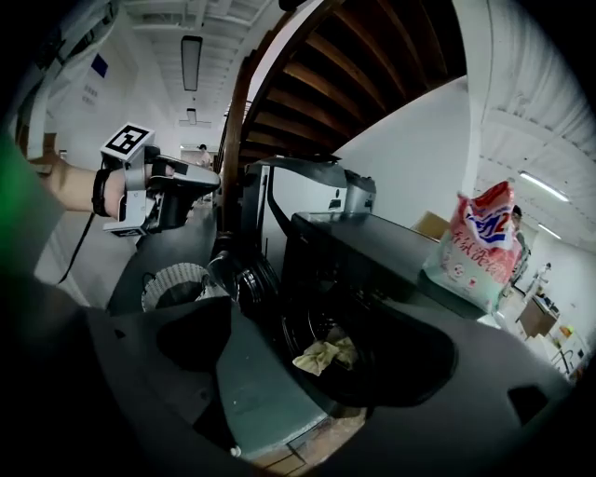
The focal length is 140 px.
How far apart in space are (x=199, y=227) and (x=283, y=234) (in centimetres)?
205.3

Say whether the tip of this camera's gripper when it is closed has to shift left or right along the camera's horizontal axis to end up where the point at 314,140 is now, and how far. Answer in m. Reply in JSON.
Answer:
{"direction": "right", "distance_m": 0.185}

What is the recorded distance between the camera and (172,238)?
159.8cm

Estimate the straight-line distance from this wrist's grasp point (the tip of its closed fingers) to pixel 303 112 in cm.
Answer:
154.6

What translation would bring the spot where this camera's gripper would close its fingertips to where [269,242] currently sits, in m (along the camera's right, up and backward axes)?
(-0.177, -0.012, -0.742)

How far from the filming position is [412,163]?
3.579 ft

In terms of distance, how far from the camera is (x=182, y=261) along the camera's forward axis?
1.257m

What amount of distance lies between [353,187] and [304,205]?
25.89 inches

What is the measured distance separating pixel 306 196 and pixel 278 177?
184 millimetres

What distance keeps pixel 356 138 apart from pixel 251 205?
1534 millimetres

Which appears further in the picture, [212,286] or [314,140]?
[314,140]

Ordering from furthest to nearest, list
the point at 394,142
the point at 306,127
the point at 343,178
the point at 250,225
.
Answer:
the point at 306,127, the point at 394,142, the point at 250,225, the point at 343,178

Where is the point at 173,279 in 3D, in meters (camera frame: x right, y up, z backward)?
(-0.815, -0.305, -0.702)

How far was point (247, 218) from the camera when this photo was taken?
0.985m

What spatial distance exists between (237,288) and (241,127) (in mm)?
1557

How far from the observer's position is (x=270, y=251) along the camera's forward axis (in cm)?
85.7

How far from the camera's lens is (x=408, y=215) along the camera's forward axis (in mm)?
1221

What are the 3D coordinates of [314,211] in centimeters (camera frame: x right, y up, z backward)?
(7.8, 10.7, -73.6)

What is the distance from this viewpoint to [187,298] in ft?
2.532

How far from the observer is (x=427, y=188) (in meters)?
1.030

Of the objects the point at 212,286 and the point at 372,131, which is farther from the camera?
the point at 372,131

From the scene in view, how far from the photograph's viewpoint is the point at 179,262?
1.232 meters

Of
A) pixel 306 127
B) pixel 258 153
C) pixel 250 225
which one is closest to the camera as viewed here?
pixel 250 225

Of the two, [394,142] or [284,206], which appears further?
[394,142]

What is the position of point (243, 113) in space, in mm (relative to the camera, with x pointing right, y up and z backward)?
(-595, 1262, -1165)

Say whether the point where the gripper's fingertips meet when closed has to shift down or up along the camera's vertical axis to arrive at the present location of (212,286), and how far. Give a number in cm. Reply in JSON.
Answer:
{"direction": "down", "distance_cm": 22.3}

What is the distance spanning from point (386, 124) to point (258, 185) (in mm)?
1535
